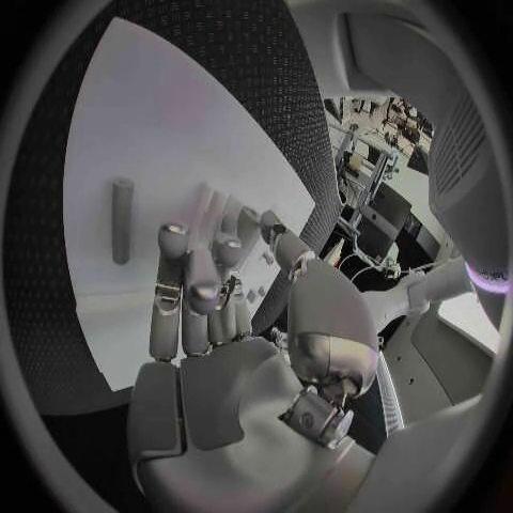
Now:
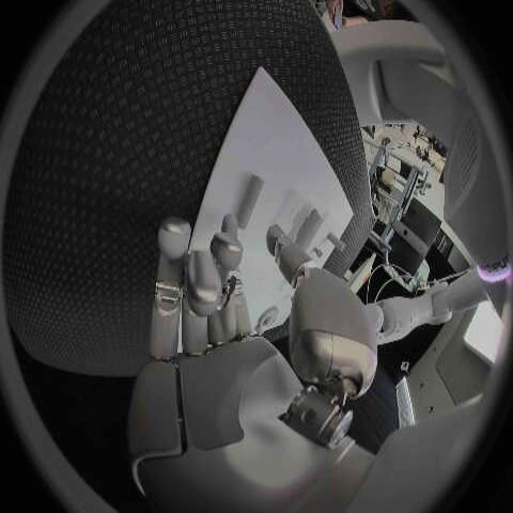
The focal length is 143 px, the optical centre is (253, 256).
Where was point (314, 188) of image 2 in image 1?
[250, 179]
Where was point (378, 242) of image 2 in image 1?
[347, 227]
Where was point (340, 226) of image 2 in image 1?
[300, 220]
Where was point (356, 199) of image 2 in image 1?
[319, 187]
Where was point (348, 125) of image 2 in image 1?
[303, 88]
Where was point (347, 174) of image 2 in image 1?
[305, 156]
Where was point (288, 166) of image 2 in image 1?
[191, 152]
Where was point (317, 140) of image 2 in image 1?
[247, 105]
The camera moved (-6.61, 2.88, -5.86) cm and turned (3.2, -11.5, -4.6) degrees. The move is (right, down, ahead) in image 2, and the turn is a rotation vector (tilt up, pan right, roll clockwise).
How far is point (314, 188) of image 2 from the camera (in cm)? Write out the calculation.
Match in image 1: (250, 179)
Lens distortion: too large to triangulate
Depth: about 20.7 cm
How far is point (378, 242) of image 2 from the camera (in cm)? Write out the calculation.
Match in image 1: (347, 227)
Lens distortion: too large to triangulate
Depth: about 91.6 cm
